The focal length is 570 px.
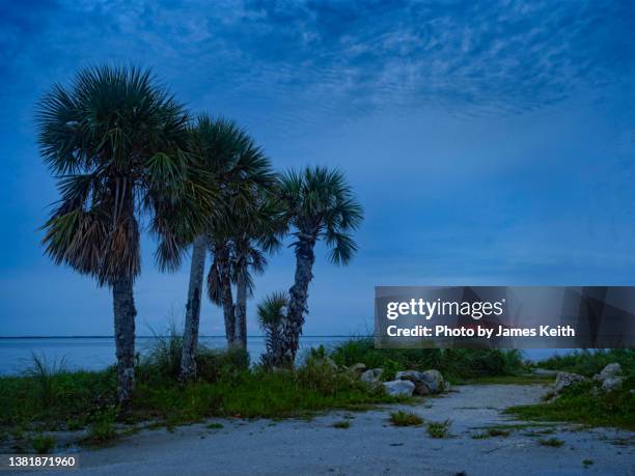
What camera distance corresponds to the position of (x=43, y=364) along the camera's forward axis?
13492 mm

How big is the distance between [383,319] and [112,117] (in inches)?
522

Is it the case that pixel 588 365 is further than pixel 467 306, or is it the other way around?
pixel 467 306

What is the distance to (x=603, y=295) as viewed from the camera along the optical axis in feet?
75.2

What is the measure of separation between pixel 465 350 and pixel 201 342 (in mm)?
10937

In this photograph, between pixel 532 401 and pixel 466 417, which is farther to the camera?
pixel 532 401

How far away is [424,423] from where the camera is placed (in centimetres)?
1046

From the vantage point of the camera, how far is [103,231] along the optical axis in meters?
12.6

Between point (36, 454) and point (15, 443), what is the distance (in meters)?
1.09

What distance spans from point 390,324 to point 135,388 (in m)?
11.5

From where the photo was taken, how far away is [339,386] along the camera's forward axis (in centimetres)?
1420

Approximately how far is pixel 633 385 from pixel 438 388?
6.28 meters

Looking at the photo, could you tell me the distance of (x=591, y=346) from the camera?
74.5 ft

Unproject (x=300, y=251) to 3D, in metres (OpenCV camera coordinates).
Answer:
(-0.56, 0.44, 18.42)

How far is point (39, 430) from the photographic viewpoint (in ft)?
33.9

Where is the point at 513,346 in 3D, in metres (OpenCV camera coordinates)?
(8.25, 4.59, 23.84)

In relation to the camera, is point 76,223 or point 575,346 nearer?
point 76,223

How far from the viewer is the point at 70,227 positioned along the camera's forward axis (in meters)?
12.3

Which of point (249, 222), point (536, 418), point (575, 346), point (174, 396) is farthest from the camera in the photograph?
point (575, 346)

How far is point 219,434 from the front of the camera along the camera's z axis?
9.80m

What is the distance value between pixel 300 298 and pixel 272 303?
4.72m

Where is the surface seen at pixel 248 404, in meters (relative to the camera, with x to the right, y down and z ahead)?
(-1.48, 3.59, 12.14)

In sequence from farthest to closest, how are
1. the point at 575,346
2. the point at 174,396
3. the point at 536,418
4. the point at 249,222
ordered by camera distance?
the point at 575,346, the point at 249,222, the point at 174,396, the point at 536,418
